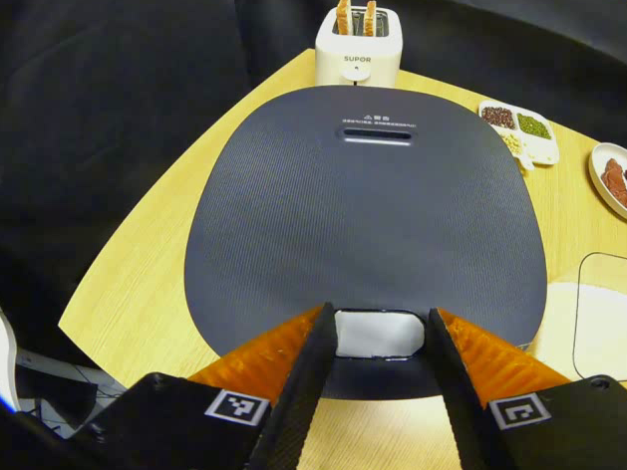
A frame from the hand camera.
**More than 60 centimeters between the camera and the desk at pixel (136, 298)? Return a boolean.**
false

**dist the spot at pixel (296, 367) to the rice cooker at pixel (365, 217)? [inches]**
3.9 inches

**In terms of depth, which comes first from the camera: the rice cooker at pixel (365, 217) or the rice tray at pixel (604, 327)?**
the rice cooker

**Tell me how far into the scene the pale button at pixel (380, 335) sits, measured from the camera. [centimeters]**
14.6 centimeters

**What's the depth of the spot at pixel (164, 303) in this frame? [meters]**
0.336 meters

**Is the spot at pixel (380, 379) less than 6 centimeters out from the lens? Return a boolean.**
false

